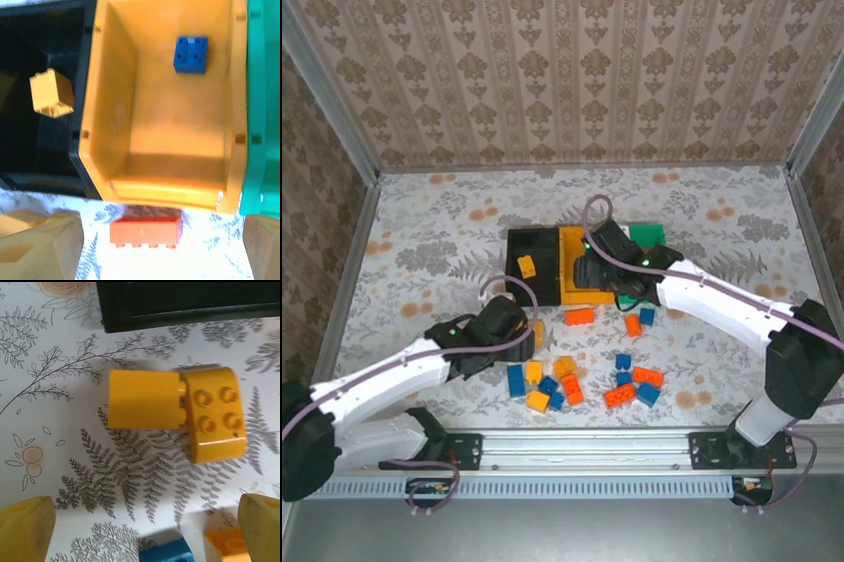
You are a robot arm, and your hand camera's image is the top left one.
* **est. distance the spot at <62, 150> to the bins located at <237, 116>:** 20.4 cm
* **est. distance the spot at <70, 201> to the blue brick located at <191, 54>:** 20.6 cm
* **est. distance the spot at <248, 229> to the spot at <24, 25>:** 26.5 cm
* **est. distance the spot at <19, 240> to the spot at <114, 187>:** 12.7 cm
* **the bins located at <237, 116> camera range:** 14.6 cm
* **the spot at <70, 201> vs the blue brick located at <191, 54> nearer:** the blue brick located at <191, 54>
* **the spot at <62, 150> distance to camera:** 27.5 cm
